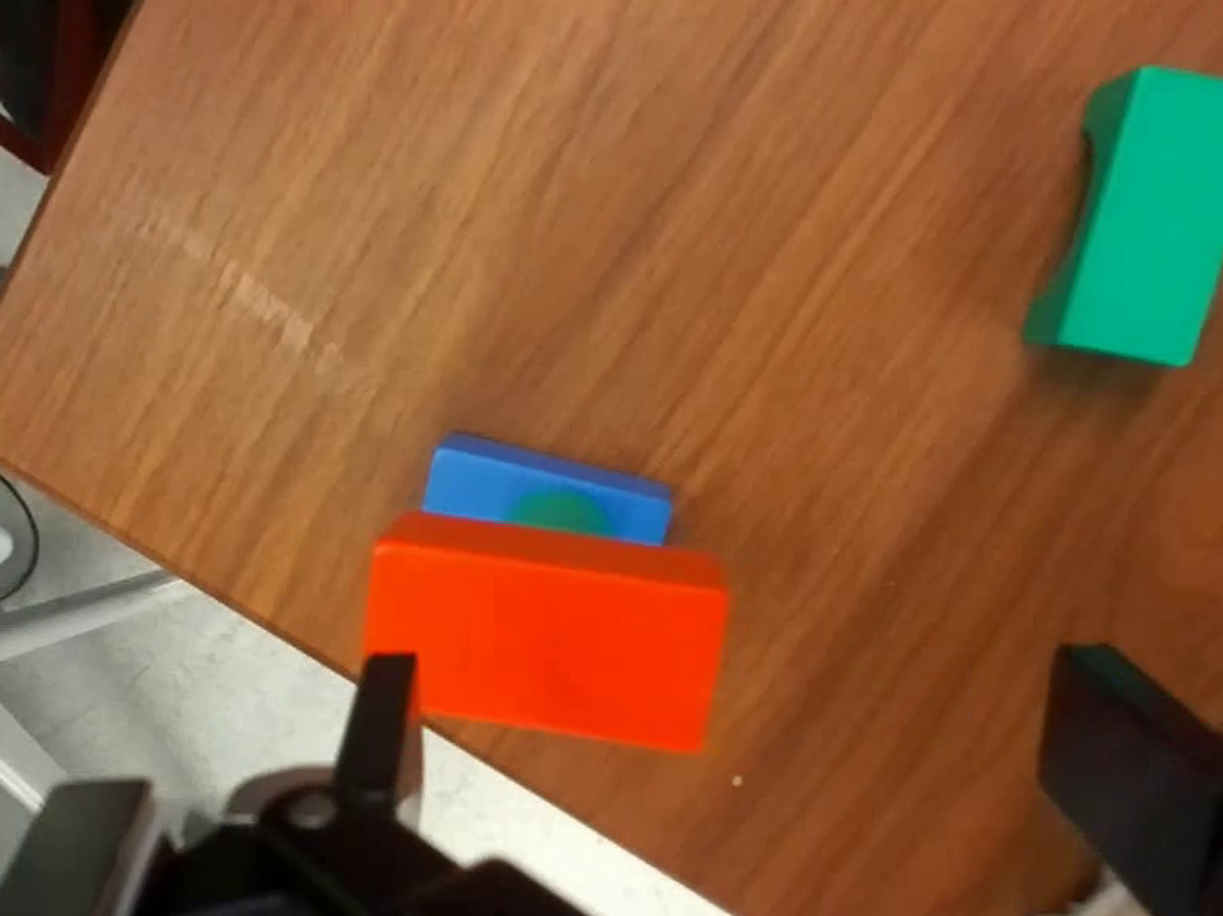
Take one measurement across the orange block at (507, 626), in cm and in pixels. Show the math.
True size ≈ 6.8 cm
Edges: (366, 606), (721, 657)
Size in the image = √((721 − 366)² + (657 − 606)²) = 359 px
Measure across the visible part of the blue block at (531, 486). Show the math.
True size ≈ 5.8 cm
Edges: (429, 472), (670, 506)
Size in the image = √((670 − 429)² + (506 − 472)²) = 243 px
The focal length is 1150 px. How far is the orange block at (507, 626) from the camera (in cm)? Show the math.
Distance = focal length × true size ÷ size in the image = 1150 × 6.8 ÷ 359 = 21.8 cm
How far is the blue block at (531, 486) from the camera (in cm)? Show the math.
Distance = focal length × true size ÷ size in the image = 1150 × 5.8 ÷ 243 = 27.4 cm
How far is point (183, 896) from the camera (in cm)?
10.9
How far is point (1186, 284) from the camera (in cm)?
25.0
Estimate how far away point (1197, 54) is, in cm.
26.6
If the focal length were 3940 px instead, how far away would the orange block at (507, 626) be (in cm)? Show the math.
Distance = focal length × true size ÷ size in the image = 3940 × 6.8 ÷ 359 = 74.6 cm
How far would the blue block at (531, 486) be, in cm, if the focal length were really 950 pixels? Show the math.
Distance = focal length × true size ÷ size in the image = 950 × 5.8 ÷ 243 = 22.7 cm
